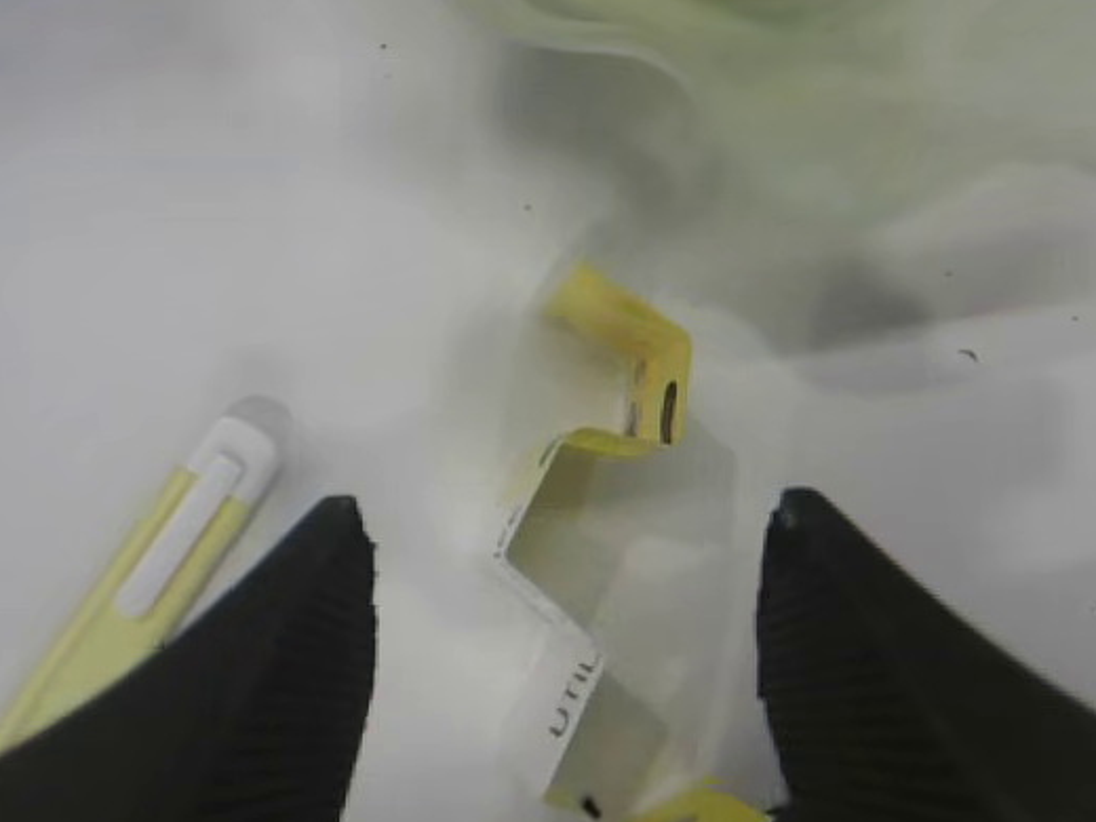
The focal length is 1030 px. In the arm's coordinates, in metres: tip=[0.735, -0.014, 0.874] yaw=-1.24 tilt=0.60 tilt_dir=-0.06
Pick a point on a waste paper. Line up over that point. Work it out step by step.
Waste paper: at (574, 700)
Where the gripper would land: (443, 489)
Offset right in the picture ≈ 0.025 m
Offset up in the picture ≈ -0.039 m
Picture right, in the arm's axes = (cos(yaw), sin(yaw)) = (cos(-1.24), sin(-1.24)) = (0.325, -0.946)
Picture up, in the arm's axes = (-sin(yaw), cos(yaw)) = (0.946, 0.325)
Move = offset right · picture right + offset up · picture up = 0.025 · (0.325, -0.946) + (-0.039) · (0.946, 0.325) = (-0.029, -0.036) m
New position = tip + move = (0.735, -0.014) + (-0.029, -0.036) = (0.706, -0.050) m
Length of the move = √((-0.029)² + (-0.036)²) = 0.046 m
Already lined up (within 0.02 m)? 0.046 ≥ 0.02, so no
